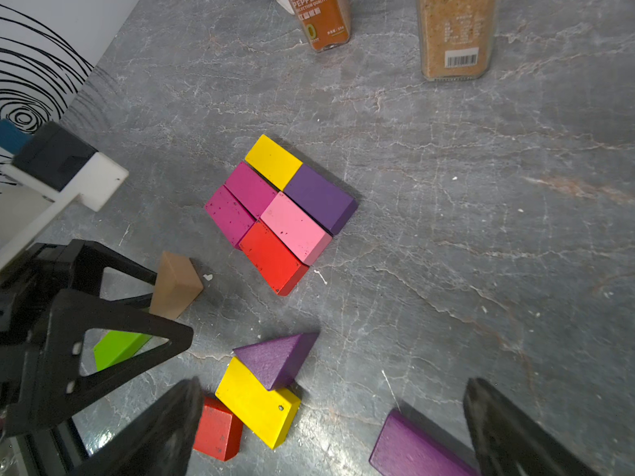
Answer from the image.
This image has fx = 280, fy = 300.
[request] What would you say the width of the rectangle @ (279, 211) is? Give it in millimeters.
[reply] 29 mm, roughly.
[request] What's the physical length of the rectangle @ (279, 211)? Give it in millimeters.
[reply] Somewhere around 62 mm.
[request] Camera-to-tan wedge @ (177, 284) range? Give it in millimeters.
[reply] That's 237 mm.
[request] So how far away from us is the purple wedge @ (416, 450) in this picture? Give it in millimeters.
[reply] Its depth is about 155 mm.
